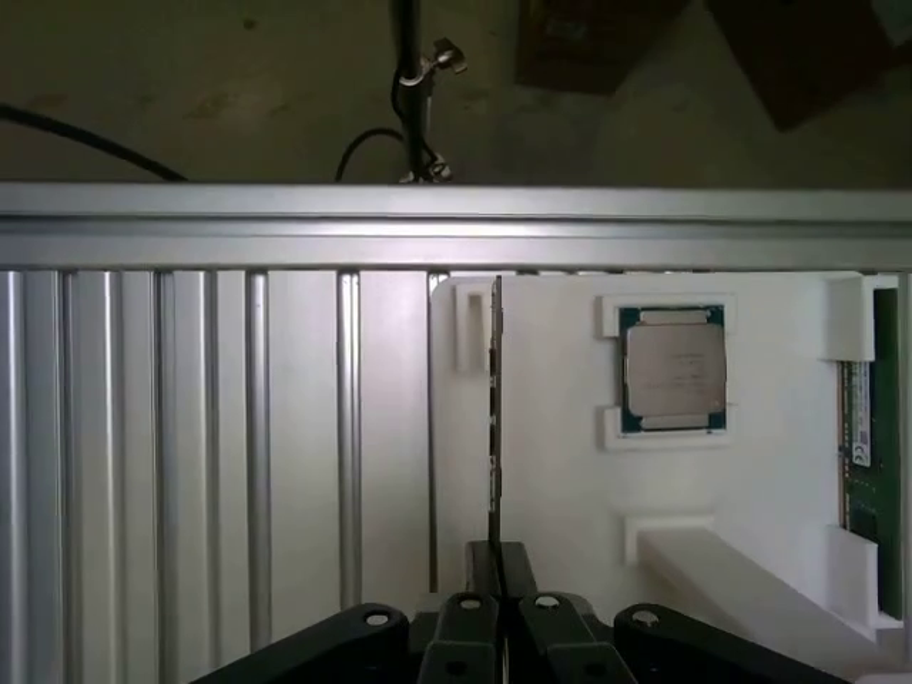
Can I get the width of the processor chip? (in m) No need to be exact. 0.04 m
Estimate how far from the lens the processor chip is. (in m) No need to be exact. 0.23 m
